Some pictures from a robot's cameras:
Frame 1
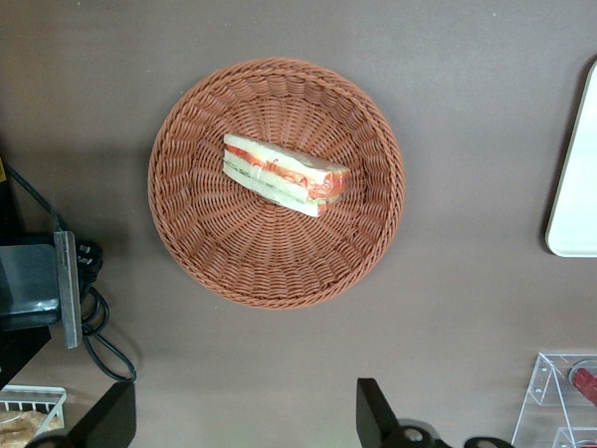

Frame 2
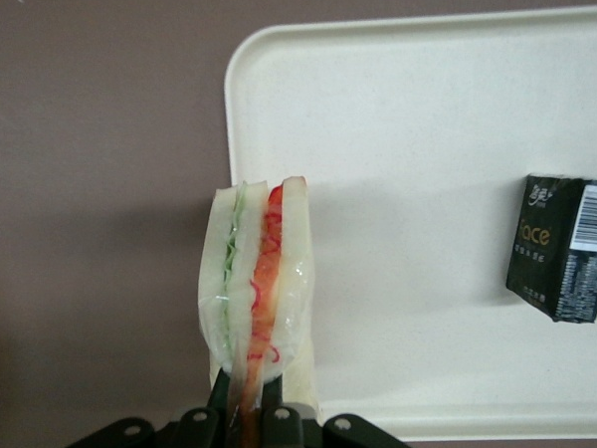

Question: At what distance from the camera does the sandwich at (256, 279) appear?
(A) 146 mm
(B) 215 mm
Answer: (A) 146 mm

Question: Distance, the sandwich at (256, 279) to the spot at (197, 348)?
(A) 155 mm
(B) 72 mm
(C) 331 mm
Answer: (A) 155 mm

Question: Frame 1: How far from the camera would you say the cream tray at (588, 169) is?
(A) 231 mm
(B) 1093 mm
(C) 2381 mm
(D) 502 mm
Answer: (D) 502 mm

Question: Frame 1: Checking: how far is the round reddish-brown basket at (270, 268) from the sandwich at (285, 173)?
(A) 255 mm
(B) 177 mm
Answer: (B) 177 mm

